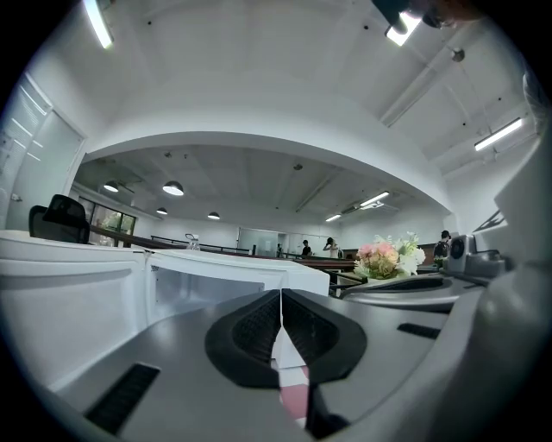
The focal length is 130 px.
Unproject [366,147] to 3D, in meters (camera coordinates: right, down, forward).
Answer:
(1.224, -1.045, 1.424)

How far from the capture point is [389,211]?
4125 millimetres

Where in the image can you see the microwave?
(234, 281)

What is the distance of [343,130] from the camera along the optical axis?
1417mm

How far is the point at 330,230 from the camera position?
582.9cm

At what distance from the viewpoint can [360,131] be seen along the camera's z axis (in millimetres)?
1483

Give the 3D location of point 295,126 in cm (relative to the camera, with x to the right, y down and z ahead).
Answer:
(20.7, -111.8, 128.8)

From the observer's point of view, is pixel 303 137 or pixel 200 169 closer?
pixel 303 137

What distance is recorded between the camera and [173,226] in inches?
182.53

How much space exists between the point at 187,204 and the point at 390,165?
6.511 metres

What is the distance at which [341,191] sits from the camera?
413.7cm

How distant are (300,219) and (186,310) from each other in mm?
5505

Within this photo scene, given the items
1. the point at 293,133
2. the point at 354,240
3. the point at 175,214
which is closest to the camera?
the point at 293,133

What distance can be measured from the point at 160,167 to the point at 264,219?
4197mm

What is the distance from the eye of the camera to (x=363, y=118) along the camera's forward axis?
5.163 ft

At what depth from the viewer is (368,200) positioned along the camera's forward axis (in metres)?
3.598

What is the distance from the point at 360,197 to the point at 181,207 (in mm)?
7242

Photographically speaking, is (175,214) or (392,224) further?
(175,214)
